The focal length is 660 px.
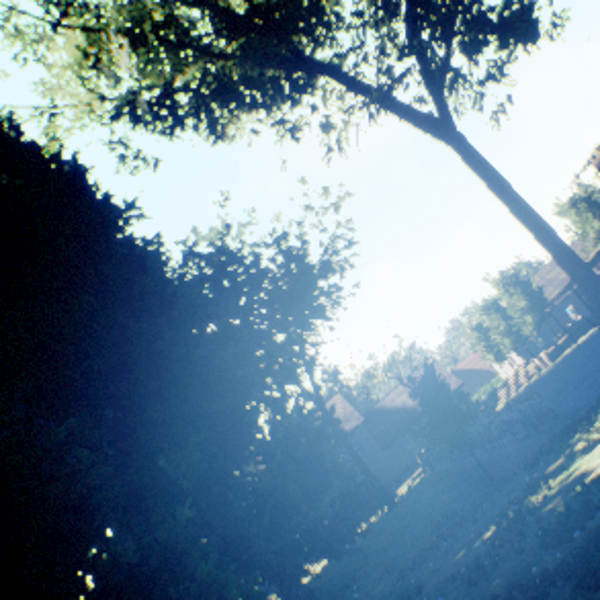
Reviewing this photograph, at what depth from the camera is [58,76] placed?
2576cm

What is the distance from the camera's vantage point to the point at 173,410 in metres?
26.9

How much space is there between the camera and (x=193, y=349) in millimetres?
28837

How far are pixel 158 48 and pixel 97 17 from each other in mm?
4357

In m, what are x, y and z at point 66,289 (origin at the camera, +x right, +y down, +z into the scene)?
(-8.56, -0.34, 26.90)

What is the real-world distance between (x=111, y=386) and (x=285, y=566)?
9322 mm

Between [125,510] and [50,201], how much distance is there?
13.7 meters

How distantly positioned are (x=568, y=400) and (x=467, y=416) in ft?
20.0

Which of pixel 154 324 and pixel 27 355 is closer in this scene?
pixel 27 355

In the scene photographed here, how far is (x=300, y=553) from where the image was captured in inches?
1032

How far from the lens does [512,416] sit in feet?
54.9

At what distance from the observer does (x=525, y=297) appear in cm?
4597

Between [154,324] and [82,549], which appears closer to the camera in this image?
[82,549]

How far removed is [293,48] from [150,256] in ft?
36.0

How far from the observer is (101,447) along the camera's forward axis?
28.2 metres

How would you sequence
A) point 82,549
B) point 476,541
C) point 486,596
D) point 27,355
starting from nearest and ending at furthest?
1. point 486,596
2. point 476,541
3. point 82,549
4. point 27,355

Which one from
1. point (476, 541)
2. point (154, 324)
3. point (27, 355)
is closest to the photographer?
point (476, 541)

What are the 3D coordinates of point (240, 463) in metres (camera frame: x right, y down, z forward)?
(-2.24, 6.75, 27.58)

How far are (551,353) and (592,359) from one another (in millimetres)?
22659

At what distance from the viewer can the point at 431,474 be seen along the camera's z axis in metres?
37.3

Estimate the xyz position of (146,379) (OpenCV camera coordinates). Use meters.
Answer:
(-5.43, 2.99, 25.54)

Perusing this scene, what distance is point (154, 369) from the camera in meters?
25.4

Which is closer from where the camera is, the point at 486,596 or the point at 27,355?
the point at 486,596
